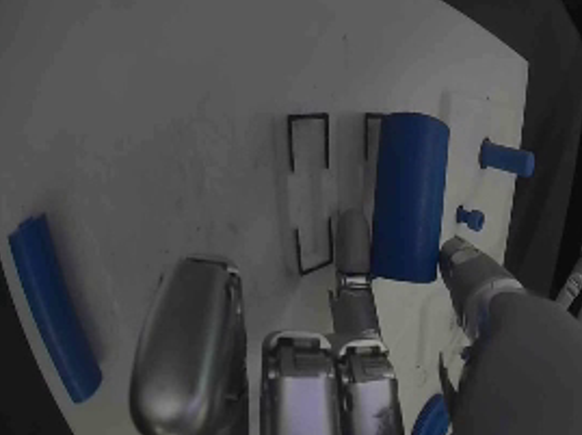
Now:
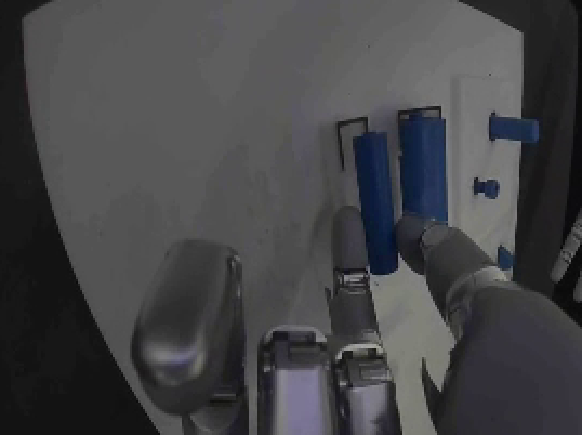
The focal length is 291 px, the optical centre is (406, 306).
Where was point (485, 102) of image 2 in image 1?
[479, 126]
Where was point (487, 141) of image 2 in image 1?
[477, 168]
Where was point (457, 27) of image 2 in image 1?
[455, 38]
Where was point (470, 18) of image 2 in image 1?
[472, 32]
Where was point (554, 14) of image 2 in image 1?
[565, 52]
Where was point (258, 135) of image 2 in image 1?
[198, 116]
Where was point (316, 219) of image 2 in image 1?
[259, 223]
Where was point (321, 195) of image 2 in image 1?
[267, 196]
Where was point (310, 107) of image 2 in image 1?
[264, 92]
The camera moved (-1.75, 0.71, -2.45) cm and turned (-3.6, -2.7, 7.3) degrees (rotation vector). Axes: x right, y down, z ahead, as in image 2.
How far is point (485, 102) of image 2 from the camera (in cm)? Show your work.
Same point in image 1: (479, 126)
Lens distortion: too large to triangulate
Estimated depth: about 23.7 cm
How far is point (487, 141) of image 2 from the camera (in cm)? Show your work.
Same point in image 1: (477, 168)
Lens distortion: too large to triangulate
Estimated depth: about 25.3 cm
